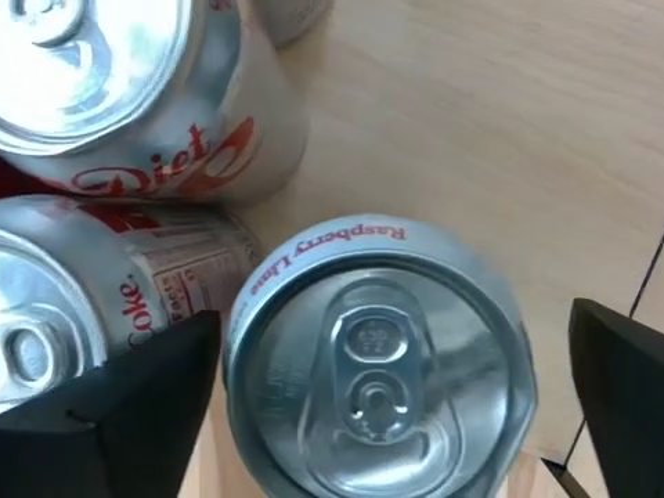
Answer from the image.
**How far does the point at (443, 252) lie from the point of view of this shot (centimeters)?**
Approximately 8.2 cm.

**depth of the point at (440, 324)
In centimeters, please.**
Approximately 8.1 cm.

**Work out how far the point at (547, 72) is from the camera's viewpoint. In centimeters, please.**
Approximately 19.5 cm.

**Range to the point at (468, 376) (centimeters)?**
Approximately 8.1 cm.

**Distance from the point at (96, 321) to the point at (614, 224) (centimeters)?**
Approximately 20.4 cm.

